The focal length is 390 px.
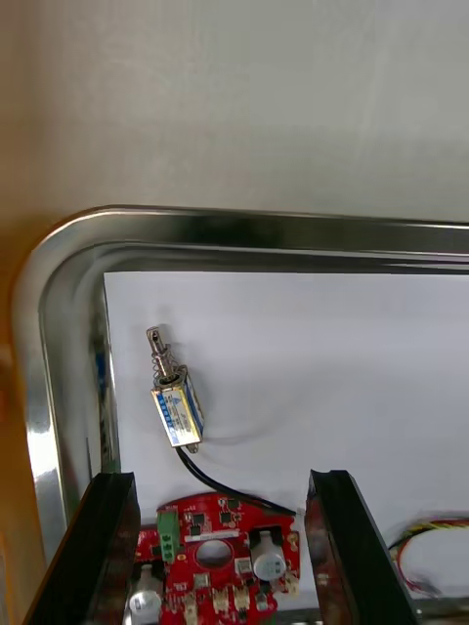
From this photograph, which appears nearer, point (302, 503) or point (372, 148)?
point (372, 148)

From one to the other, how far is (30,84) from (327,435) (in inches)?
7.39

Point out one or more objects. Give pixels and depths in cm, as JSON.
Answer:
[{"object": "round red circuit board", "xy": [216, 566], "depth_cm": 20.0}, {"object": "metal tray", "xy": [275, 235], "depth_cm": 12.0}]

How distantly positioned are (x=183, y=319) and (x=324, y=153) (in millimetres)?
84

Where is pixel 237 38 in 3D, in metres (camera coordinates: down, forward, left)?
(-0.089, 0.128, -0.004)

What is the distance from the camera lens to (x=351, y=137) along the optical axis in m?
0.142

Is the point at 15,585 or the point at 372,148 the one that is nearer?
the point at 372,148

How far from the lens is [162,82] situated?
13.0 cm

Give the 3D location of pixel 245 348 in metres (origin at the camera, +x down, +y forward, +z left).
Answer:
(0.019, 0.165, -0.009)

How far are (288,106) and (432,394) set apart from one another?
0.145m

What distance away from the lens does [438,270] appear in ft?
0.527

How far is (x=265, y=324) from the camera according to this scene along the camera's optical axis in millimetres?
162

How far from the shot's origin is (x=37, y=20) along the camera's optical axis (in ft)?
0.396

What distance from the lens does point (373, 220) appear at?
0.400 feet

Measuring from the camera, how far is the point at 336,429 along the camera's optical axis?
0.184 m

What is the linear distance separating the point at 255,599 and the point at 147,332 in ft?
0.531

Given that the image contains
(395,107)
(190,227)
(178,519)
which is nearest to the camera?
(190,227)

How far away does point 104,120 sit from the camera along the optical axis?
0.433 feet
